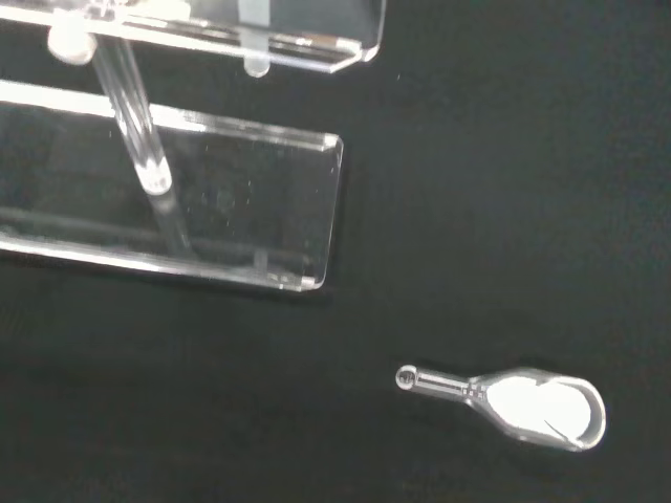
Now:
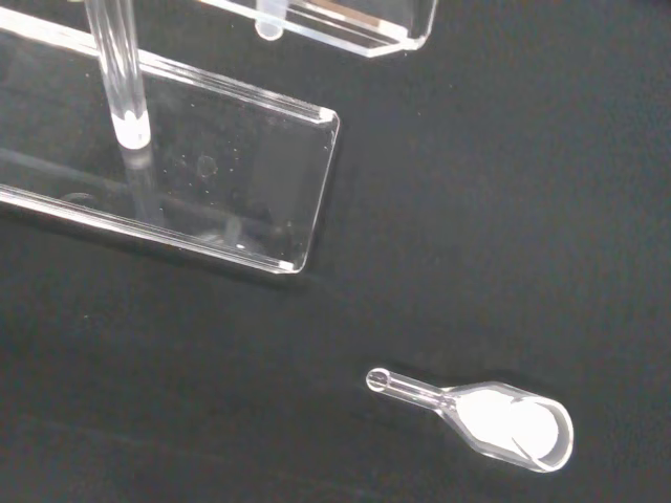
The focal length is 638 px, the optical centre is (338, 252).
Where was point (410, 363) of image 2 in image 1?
[436, 359]
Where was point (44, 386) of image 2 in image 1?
[99, 415]
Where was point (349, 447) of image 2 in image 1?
[386, 445]
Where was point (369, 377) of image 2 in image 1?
[398, 376]
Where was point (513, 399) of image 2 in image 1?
[538, 382]
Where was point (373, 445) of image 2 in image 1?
[409, 441]
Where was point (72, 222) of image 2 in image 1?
[111, 266]
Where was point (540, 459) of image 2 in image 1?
[576, 438]
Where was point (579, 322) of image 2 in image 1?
[598, 303]
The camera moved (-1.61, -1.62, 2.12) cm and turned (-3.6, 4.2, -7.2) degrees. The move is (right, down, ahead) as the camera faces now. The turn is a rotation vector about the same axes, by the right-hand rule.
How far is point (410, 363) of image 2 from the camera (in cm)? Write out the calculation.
Match in image 1: (436, 359)
Lens distortion: small
Without the rotation = (436, 359) rotated by (3.6, -4.2, 7.2) degrees = (377, 326)
Disparity in y = 326 − 363 = -37 px
Pixels from centre = 326 − 252 = 74 px
Depth = (focal length × move down − pixels from centre × move ahead) / disparity = (638 × (-1.62) − 74 × 2.12) / (-37) = (-1033.56 − 156.88) / (-37) = -1190.44 / (-37) = 32.2 cm
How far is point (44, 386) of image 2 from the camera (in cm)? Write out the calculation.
Match in image 1: (99, 415)
Lens distortion: small
Without the rotation = (99, 415) rotated by (3.6, -4.2, 7.2) degrees = (31, 343)
Disparity in y = 343 − 386 = -43 px
Pixels from centre = 343 − 252 = 91 px
Depth = (focal length × move down − pixels from centre × move ahead) / disparity = (638 × (-1.62) − 91 × 2.12) / (-43) = (-1033.56 − 192.92) / (-43) = -1226.48 / (-43) = 28.5 cm
